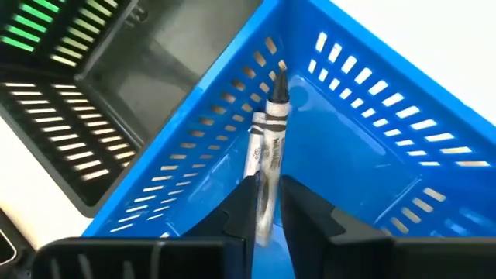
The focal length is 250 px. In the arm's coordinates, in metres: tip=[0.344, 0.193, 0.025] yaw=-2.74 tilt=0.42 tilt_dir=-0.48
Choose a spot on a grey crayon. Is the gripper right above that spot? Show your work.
Grey crayon: at (276, 138)
Going straight down, the gripper lands at: (270, 184)
Offset right in the image: about 0.004 m
Offset up in the image: about 0.020 m
Image right, in the arm's axes = (cos(yaw), sin(yaw)) = (cos(-2.74), sin(-2.74)) = (-0.920, -0.391)
Image up, in the arm's axes = (-sin(yaw), cos(yaw)) = (0.391, -0.920)
Move = offset right * image right + offset up * image up = 0.004 * (-0.920, -0.391) + 0.020 * (0.391, -0.920) = (0.004, -0.020) m
Target = tip + move = (0.344, 0.193) + (0.004, -0.020) = (0.348, 0.173) m
Distance to move = sqrt(0.004^2 + (-0.020)^2) = 0.02040 m
Lined up (within 0.02 m)? 0.02040 >= 0.02, so no
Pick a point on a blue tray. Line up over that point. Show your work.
Blue tray: at (391, 150)
Going straight down, the gripper lands at: (270, 184)
Offset right in the image: about 0.057 m
Offset up in the image: about 0.013 m
Image right, in the arm's axes = (cos(yaw), sin(yaw)) = (cos(-2.74), sin(-2.74)) = (-0.920, -0.391)
Image up, in the arm's axes = (-sin(yaw), cos(yaw)) = (0.391, -0.920)
Move = offset right * image right + offset up * image up = 0.057 * (-0.920, -0.391) + 0.013 * (0.391, -0.920) = (-0.047, -0.034) m
Target = tip + move = (0.344, 0.193) + (-0.047, -0.034) = (0.297, 0.159) m
Distance to move = sqrt((-0.047)^2 + (-0.034)^2) = 0.058 m
Lined up to begin with (within 0.02 m)? 0.058 >= 0.02, so no
